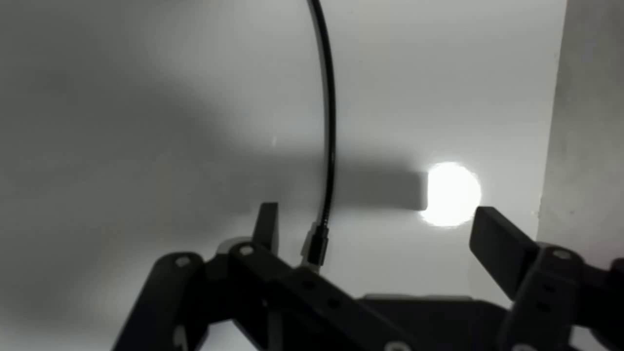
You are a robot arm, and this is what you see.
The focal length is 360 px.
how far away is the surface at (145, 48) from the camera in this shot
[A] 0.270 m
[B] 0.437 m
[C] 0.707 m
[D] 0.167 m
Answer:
D
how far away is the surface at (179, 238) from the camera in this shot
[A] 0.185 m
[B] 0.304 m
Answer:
A
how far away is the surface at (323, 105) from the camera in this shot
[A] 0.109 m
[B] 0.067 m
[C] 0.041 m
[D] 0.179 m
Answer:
D
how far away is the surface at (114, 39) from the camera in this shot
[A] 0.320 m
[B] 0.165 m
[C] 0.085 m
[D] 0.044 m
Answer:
B
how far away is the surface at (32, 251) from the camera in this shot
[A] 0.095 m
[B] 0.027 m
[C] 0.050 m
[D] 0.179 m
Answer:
D
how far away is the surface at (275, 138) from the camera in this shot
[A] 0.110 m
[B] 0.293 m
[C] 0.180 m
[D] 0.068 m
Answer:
C
